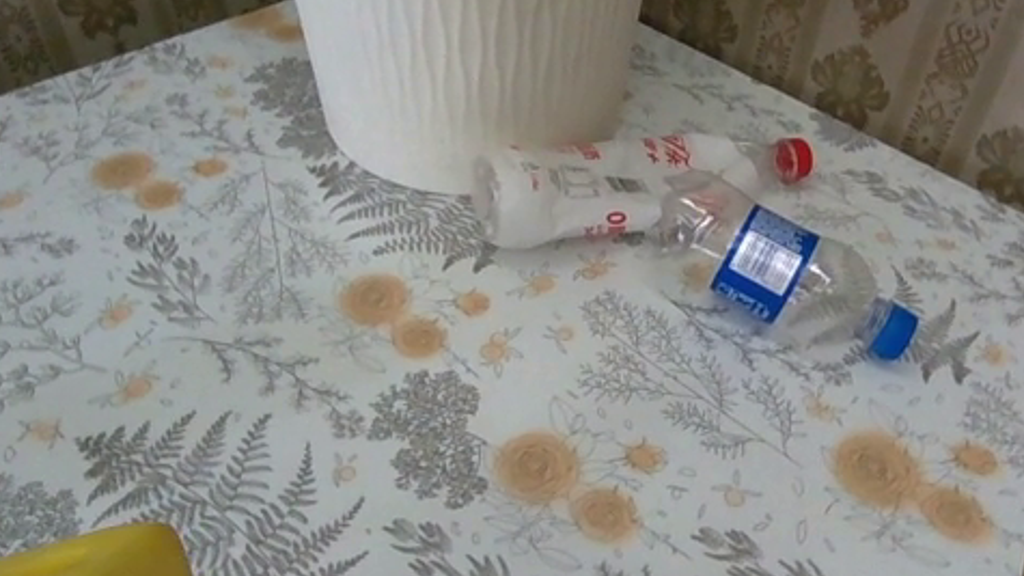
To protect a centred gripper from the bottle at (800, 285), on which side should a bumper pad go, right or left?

right

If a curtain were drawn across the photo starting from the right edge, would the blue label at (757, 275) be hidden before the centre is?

yes

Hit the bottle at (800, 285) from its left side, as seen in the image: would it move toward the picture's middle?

no

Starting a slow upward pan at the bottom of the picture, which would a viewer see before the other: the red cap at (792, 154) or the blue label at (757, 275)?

the blue label

